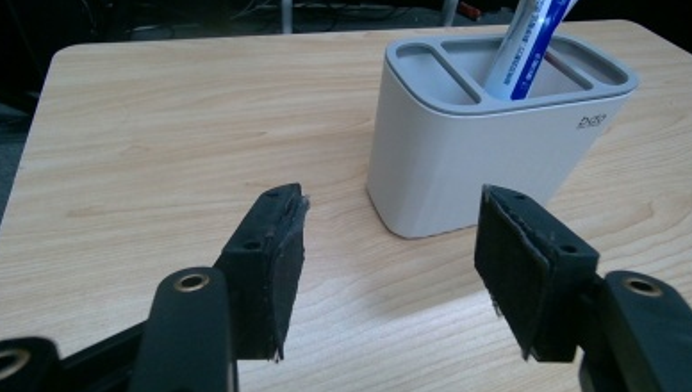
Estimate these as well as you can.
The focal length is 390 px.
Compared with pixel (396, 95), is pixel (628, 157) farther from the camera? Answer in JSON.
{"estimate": true}
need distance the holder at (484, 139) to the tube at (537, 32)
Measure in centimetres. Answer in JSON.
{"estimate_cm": 7.1}
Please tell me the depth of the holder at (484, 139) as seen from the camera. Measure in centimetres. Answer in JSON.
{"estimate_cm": 20.6}
